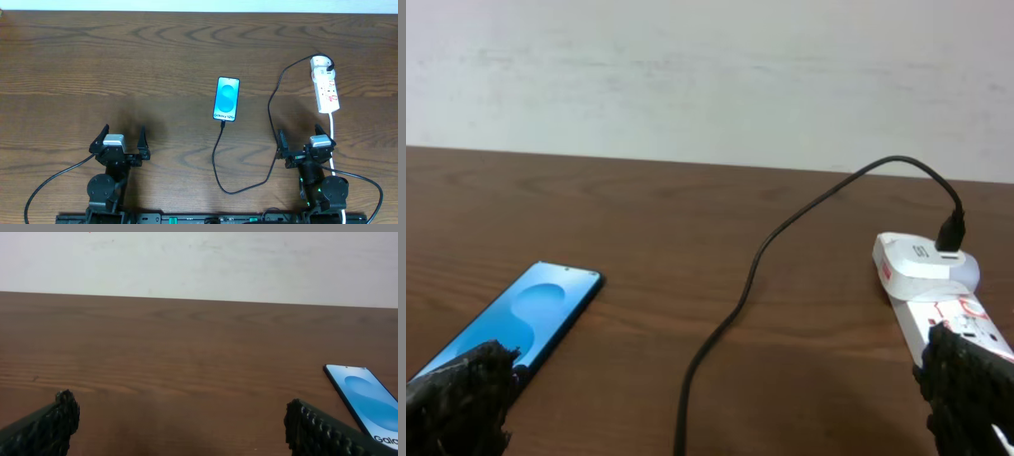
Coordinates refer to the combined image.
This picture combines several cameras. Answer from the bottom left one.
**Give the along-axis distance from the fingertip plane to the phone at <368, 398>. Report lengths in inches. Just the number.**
6.8

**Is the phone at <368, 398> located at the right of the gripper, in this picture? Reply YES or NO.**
YES

